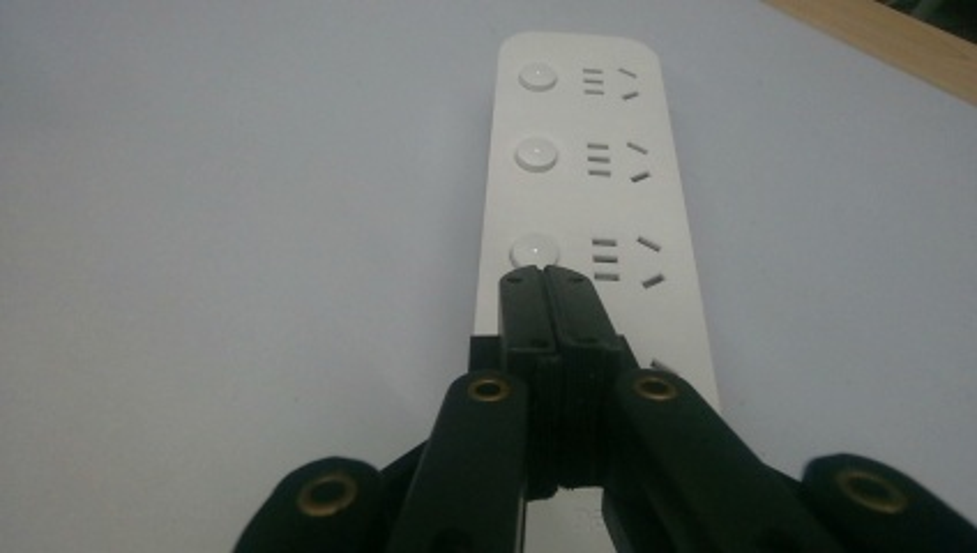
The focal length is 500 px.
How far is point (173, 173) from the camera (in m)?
0.206
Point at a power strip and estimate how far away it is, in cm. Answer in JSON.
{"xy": [584, 201], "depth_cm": 16.5}
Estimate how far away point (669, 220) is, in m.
0.162
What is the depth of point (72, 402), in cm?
15.6
